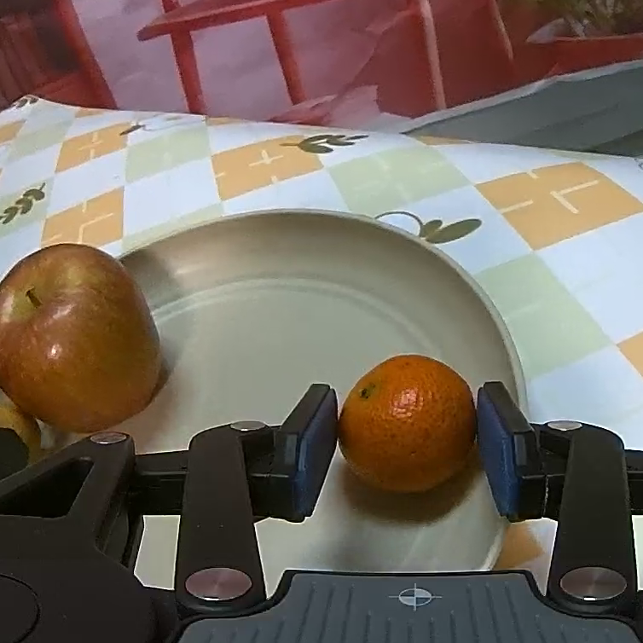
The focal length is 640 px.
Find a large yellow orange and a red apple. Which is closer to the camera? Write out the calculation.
Large yellow orange: at (405, 427), depth ≈ 13.5 cm
Red apple: at (69, 335), depth ≈ 17.2 cm
Compare the depths: 13.5 < 17.2
Closer: large yellow orange
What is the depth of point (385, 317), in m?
0.214
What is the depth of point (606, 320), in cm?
20.9
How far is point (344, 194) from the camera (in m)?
0.297
